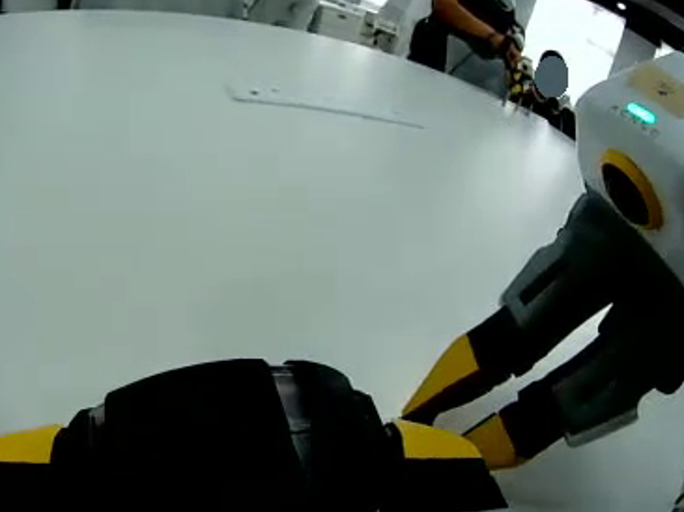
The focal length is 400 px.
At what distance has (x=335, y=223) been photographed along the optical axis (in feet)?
0.97

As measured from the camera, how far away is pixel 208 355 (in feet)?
0.57

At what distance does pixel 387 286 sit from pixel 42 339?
20.8 centimetres

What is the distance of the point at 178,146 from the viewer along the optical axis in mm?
302

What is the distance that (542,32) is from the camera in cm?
435.7

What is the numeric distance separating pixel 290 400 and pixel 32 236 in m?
0.20

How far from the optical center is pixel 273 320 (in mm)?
206

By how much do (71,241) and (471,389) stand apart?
0.23m

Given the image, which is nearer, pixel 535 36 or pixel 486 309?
pixel 486 309

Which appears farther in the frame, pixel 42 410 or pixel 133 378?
pixel 133 378

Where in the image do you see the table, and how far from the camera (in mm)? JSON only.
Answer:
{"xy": [399, 103], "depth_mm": 657}

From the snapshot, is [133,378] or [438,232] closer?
[133,378]

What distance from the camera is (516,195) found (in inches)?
20.87

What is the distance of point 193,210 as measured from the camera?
248mm

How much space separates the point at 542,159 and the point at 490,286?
0.68 meters

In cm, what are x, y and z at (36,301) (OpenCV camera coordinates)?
(-14.7, 2.4, 15.0)

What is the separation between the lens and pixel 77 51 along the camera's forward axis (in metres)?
0.42

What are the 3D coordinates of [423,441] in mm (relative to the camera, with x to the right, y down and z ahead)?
(24, 49, 97)
